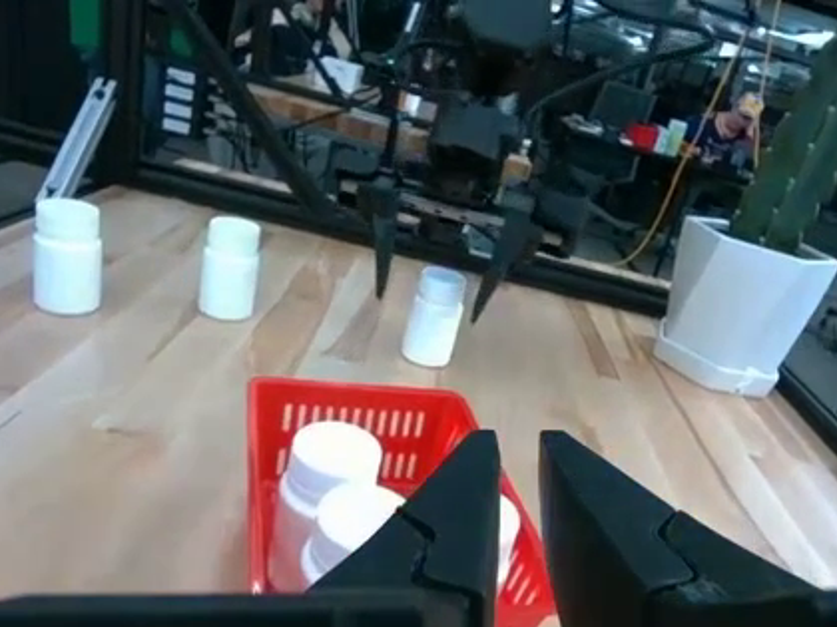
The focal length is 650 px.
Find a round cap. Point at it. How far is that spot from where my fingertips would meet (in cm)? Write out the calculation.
Where the fingertips would meet: at (532, 467), depth ~ 10.9 cm
Round cap: at (335, 458), depth ~ 25.6 cm
Forward = object depth - fingertip depth = 25.6 - 10.9 = 14.7 cm
Right of the fingertips ~ -6.3 cm
Down from the fingertips ~ 2.2 cm
Total distance = sqrt(forward**2 + right**2 + down**2) = sqrt(14.7**2 + (-6.3)**2 + 2.2**2) = 16.1 cm
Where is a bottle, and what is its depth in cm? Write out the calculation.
Position in the image: (68, 217)
Edge pixels: (65, 315), (70, 200)
Span in the image = sqrt((70 - 65)**2 + (315 - 200)**2) = 115 px
Physical span ~ 7.9 cm
Distance from the camera = focal length * physical span / span in the image = 650 * 7.9 / 115 = 44.7 cm
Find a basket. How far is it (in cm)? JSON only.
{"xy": [419, 418], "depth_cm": 35.8}
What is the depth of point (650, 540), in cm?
6.9
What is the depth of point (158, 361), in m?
0.424
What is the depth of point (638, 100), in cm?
343.7
